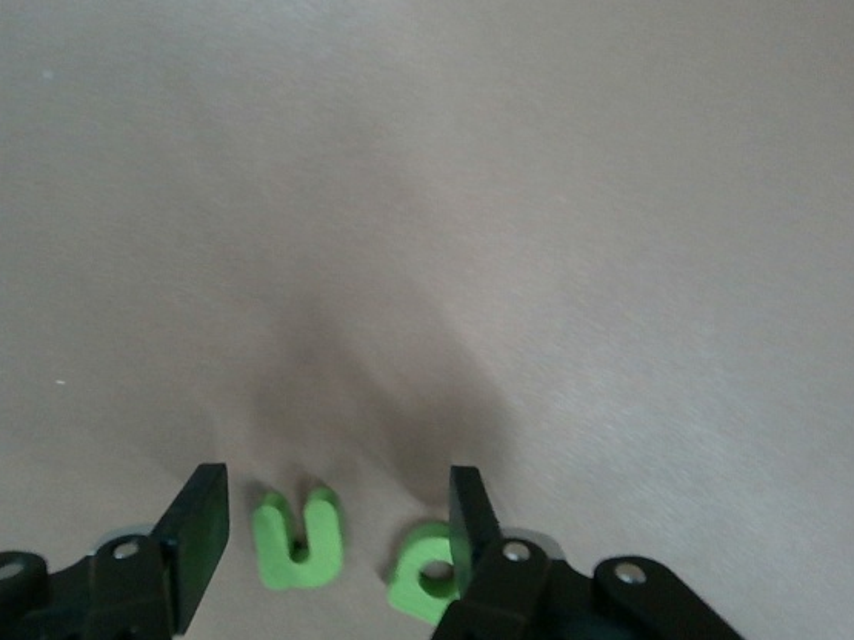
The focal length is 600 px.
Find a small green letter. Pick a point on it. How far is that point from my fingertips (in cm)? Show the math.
Where the fingertips would meet: pixel (336, 515), depth ≈ 16.4 cm
Small green letter: pixel (288, 566), depth ≈ 16.0 cm
Ahead = object depth - fingertip depth = 16.0 - 16.4 = -0.4 cm
Right of the fingertips ≈ -1.3 cm
Down from the fingertips ≈ 1.3 cm
Straight-line distance = √(ahead² + right² + down²) = √((-0.4)² + (-1.3)² + 1.3²) = 1.9 cm
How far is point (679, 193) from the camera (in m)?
0.15
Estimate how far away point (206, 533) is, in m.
0.14
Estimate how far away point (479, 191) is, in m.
0.16
